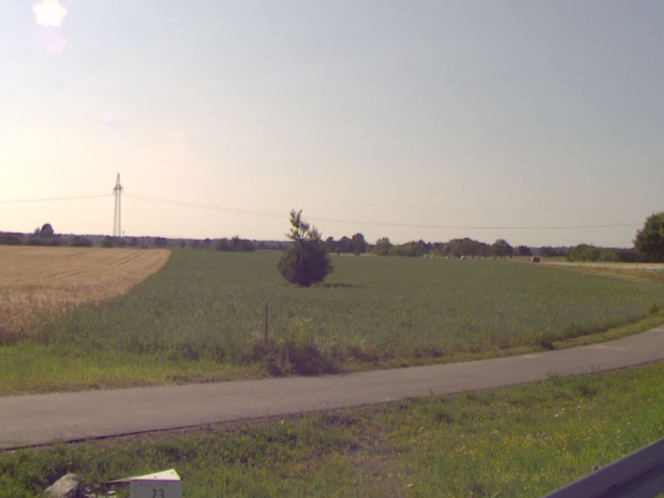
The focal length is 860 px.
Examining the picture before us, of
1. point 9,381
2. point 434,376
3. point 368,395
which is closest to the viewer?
point 9,381

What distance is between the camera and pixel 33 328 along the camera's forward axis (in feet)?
61.7

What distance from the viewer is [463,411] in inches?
483

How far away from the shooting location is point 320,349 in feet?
58.4

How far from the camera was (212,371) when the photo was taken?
15.0 meters

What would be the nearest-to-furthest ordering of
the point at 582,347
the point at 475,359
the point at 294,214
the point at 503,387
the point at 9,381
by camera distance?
the point at 9,381
the point at 503,387
the point at 475,359
the point at 582,347
the point at 294,214

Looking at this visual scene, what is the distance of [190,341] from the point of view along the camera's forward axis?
57.9 ft

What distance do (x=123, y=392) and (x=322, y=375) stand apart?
5050 mm

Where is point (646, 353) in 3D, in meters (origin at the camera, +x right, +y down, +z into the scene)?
(8.83, 2.87, 26.22)

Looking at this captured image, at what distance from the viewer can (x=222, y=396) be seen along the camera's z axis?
12357 mm

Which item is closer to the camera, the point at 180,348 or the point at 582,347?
the point at 180,348

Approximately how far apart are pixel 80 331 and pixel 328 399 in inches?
359

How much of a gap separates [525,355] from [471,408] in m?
11.0

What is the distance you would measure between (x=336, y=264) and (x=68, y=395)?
6637 cm

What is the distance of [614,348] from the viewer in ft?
90.4

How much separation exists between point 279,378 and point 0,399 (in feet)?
18.4

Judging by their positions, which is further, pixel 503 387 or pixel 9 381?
pixel 503 387

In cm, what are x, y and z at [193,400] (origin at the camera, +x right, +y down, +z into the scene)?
(-191, 202, 1177)

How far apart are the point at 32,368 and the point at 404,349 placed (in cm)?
1044

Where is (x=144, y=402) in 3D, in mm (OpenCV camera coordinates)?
(-2497, 1977, 11271)

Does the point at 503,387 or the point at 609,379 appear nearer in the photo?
the point at 503,387

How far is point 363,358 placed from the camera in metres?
19.8

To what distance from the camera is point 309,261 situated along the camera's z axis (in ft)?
247
